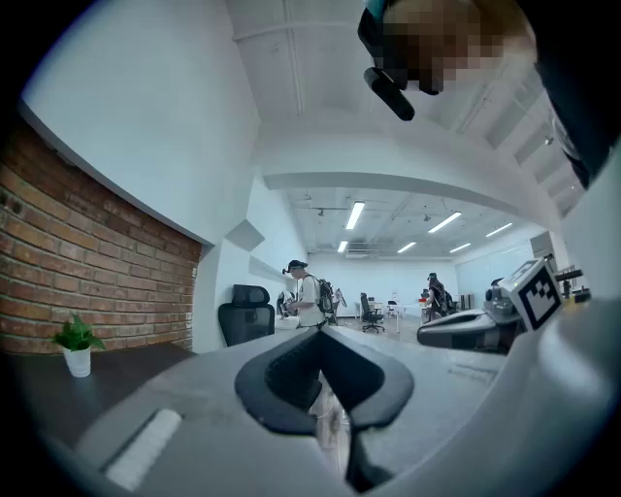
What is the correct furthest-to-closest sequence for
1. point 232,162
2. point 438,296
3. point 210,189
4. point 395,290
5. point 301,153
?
point 395,290 > point 438,296 > point 301,153 > point 232,162 > point 210,189

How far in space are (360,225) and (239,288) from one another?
3764mm

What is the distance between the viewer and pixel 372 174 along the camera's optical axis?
1.173 m

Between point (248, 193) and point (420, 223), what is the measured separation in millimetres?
4612

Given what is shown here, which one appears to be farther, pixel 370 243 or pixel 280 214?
pixel 370 243

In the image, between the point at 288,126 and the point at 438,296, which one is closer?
the point at 288,126

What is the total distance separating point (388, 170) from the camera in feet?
3.823

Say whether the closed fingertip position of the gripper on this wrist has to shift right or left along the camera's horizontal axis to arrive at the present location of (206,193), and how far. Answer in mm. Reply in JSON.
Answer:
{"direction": "left", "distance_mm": 698}

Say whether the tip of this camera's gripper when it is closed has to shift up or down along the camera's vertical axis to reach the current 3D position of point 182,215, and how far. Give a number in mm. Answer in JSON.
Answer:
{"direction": "up", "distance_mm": 245}

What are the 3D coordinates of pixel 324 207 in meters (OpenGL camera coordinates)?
(0.253, 1.042, -3.342)

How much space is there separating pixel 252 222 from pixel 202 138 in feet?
2.242

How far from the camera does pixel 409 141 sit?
1265 mm

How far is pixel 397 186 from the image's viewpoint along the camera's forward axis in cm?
129.4

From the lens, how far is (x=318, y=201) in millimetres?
3148

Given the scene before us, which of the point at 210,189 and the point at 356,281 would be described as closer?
the point at 210,189

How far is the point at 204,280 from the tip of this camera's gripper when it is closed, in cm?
107.5

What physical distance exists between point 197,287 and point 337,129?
6.491 ft

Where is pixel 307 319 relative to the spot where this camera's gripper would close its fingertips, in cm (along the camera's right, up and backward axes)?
(-8.8, -76.5, -153.1)

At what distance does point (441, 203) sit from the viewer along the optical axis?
284.2 cm

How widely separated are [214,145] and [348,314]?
5.217 meters

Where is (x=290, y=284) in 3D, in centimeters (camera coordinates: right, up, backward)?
(-59.9, -86.9, -368.1)

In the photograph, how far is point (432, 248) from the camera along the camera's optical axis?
4.824m

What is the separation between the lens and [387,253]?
16.357 feet

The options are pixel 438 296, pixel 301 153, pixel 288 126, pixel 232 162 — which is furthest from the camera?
pixel 438 296

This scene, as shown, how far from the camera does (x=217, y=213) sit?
2.992 ft

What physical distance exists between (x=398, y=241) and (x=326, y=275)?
2901mm

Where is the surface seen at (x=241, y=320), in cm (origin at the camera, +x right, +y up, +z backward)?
(-52.5, -50.2, -93.1)
